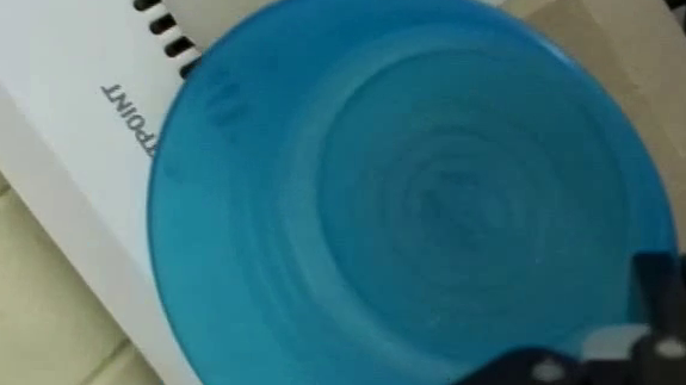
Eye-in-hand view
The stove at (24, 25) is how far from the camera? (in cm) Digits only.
36.3

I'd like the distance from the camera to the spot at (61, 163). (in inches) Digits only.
14.3

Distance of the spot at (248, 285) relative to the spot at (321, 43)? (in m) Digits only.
0.062

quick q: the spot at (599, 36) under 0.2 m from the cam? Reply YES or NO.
NO

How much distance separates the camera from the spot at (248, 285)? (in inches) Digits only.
8.5

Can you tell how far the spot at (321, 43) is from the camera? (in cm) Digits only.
19.1

